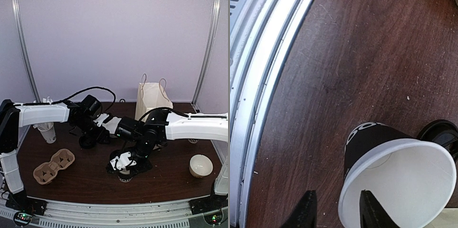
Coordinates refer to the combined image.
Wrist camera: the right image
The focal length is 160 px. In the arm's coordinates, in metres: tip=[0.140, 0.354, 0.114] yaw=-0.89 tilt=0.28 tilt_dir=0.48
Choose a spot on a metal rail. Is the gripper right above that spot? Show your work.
Metal rail: pixel (243, 109)
Spot straight below the gripper: (338, 199)
Gap right in the picture ≈ -0.113 m
Gap up in the picture ≈ 0.048 m
Picture right, in the arm's axes = (cos(yaw), sin(yaw)) = (cos(-0.89), sin(-0.89)) = (0.629, -0.777)
Picture up, in the arm's axes = (-sin(yaw), cos(yaw)) = (0.777, 0.629)
Move = gap right × picture right + gap up × picture up = -0.113 × (0.629, -0.777) + 0.048 × (0.777, 0.629) = (-0.034, 0.118) m
Goal = tip + move = (0.140, 0.354) + (-0.034, 0.118) = (0.106, 0.472) m
Distance to move = √((-0.034)² + 0.118²) = 0.123 m
Lined up (within 0.02 m)? 0.123 ≥ 0.02, so no
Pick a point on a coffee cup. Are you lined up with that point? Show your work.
Coffee cup: pixel (397, 180)
Spot straight below the gripper: (338, 199)
Gap right in the picture ≈ 0.060 m
Gap up in the picture ≈ -0.019 m (measured parallel to the ground, though from here the point appears above the landing spot)
Picture right, in the arm's axes = (cos(yaw), sin(yaw)) = (cos(-0.89), sin(-0.89)) = (0.629, -0.777)
Picture up, in the arm's axes = (-sin(yaw), cos(yaw)) = (0.777, 0.629)
Move = gap right × picture right + gap up × picture up = 0.060 × (0.629, -0.777) + (-0.019) × (0.777, 0.629) = (0.023, -0.059) m
Goal = tip + move = (0.140, 0.354) + (0.023, -0.059) = (0.163, 0.295) m
Distance to move = √(0.023² + (-0.059)²) = 0.063 m
Lined up (within 0.02 m)? 0.063 ≥ 0.02, so no
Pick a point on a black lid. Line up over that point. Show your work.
Black lid: pixel (443, 136)
Spot straight below the gripper: (338, 199)
Gap right in the picture ≈ 0.148 m
Gap up in the picture ≈ 0.006 m
Picture right, in the arm's axes = (cos(yaw), sin(yaw)) = (cos(-0.89), sin(-0.89)) = (0.629, -0.777)
Picture up, in the arm's axes = (-sin(yaw), cos(yaw)) = (0.777, 0.629)
Move = gap right × picture right + gap up × picture up = 0.148 × (0.629, -0.777) + 0.006 × (0.777, 0.629) = (0.098, -0.111) m
Goal = tip + move = (0.140, 0.354) + (0.098, -0.111) = (0.238, 0.243) m
Distance to move = √(0.098² + (-0.111)²) = 0.148 m
Lined up to begin with (within 0.02 m)? 0.148 ≥ 0.02, so no
